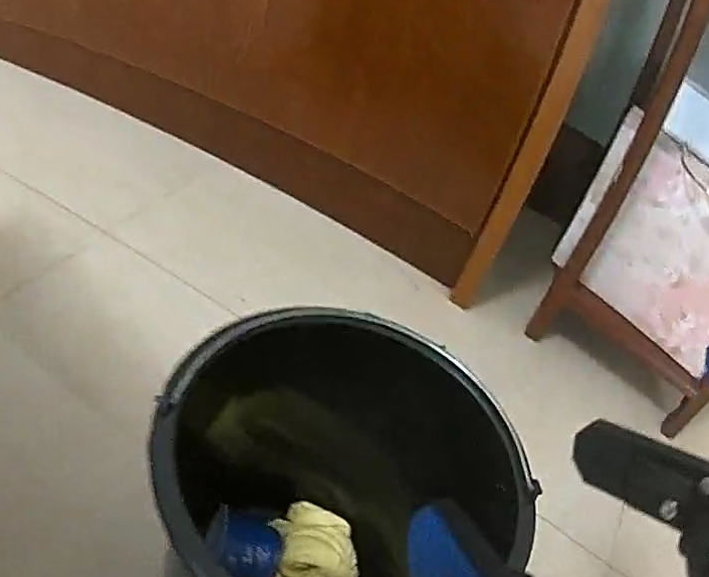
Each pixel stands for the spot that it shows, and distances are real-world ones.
Please determine how far apart the spot at (282, 550) and the spot at (283, 355) are. Answer: 17.8 centimeters
The spot at (282, 550) vs the spot at (507, 97), which is nearer the lens? Answer: the spot at (282, 550)
How far into the scene is the spot at (135, 289), counting from the camera? Answer: 72.3 centimeters
Camera-wise, the spot at (283, 355) or the spot at (334, 189), which is closer? Answer: the spot at (283, 355)
